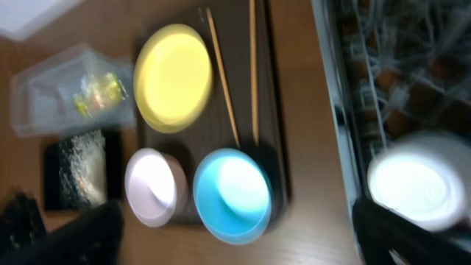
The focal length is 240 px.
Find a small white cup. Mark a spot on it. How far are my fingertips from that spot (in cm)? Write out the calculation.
Where the fingertips would meet: at (232, 219), depth ≈ 9.5 cm
Small white cup: at (156, 185), depth ≈ 45.7 cm
Ahead = object depth - fingertip depth = 45.7 - 9.5 = 36.2 cm
Right of the fingertips ≈ -14.7 cm
Down from the fingertips ≈ 6.8 cm
Straight-line distance = √(ahead² + right² + down²) = √(36.2² + (-14.7)² + 6.8²) = 39.7 cm
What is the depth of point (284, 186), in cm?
33.8
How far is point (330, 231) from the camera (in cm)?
31.3
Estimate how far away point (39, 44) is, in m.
0.771
